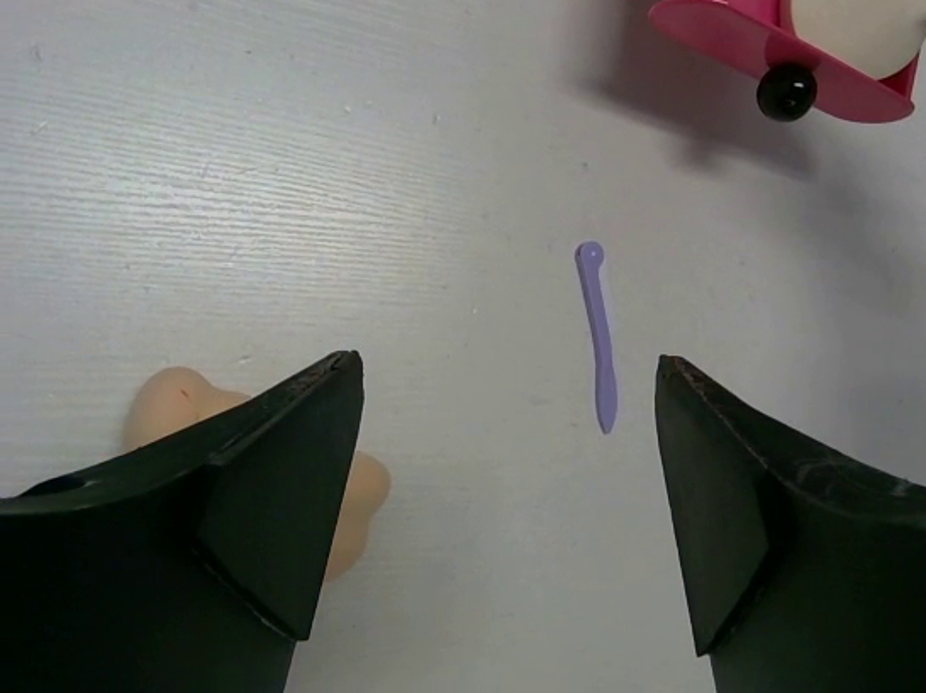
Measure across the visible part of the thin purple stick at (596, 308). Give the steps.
Actual size ≈ 10.4 cm
Endpoints: (588, 243), (613, 427)
Apparent size = √((613 − 588)² + (427 − 243)²) = 186 px
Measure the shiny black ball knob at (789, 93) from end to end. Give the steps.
Actual size ≈ 3.0 cm
Endpoints: (757, 93), (816, 93)
Apparent size = 816 − 757 = 59 px
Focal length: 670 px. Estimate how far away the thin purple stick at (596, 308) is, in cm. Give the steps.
Depth = focal length × actual size ÷ apparent size = 670 × 10.4 ÷ 186 = 37.5 cm
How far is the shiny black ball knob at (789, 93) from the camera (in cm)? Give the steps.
Depth = focal length × actual size ÷ apparent size = 670 × 3.0 ÷ 59 = 34.1 cm
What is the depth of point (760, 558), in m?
0.078
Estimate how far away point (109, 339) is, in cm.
26.4
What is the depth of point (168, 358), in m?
0.273
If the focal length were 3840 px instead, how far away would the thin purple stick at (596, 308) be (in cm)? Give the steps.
Depth = focal length × actual size ÷ apparent size = 3840 × 10.4 ÷ 186 = 214.7 cm
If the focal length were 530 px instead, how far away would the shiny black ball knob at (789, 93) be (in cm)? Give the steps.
Depth = focal length × actual size ÷ apparent size = 530 × 3.0 ÷ 59 = 26.9 cm
